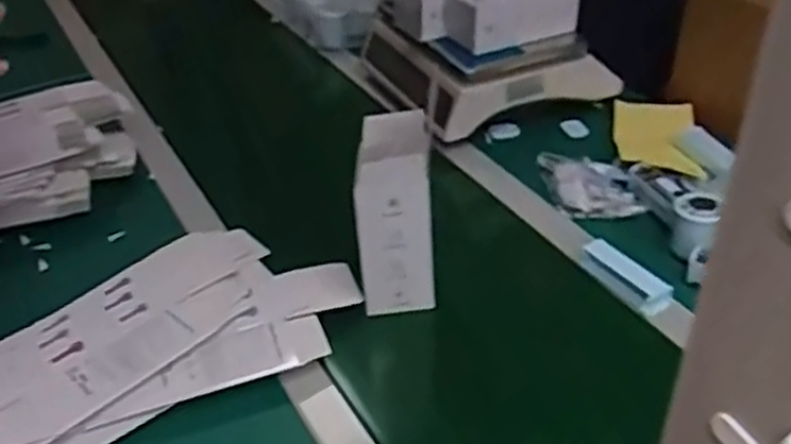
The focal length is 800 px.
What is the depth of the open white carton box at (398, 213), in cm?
79.3
